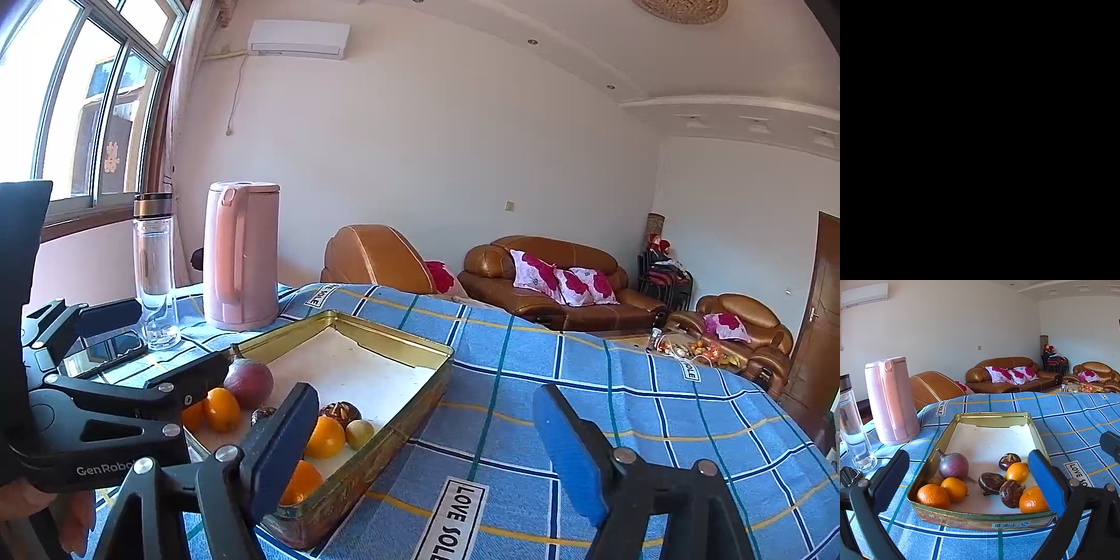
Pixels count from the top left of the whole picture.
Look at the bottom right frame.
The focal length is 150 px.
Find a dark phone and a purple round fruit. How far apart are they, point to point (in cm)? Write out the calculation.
Dark phone: at (847, 476), depth ≈ 22.7 cm
Purple round fruit: at (954, 466), depth ≈ 21.8 cm
Gap across the image ≈ 25.5 cm
Depth gap = 22.7 - 21.8 = 0.9 cm
Total distance = √(gap across the image² + depth gap²) = √(25.5² + 0.9²) = 25.5 cm
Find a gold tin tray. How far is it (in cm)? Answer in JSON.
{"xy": [992, 416], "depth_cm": 39.4}
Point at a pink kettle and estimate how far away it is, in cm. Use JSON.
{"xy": [890, 400], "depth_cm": 29.2}
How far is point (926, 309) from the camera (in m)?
2.116
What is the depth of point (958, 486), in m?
0.190
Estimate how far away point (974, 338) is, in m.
2.749
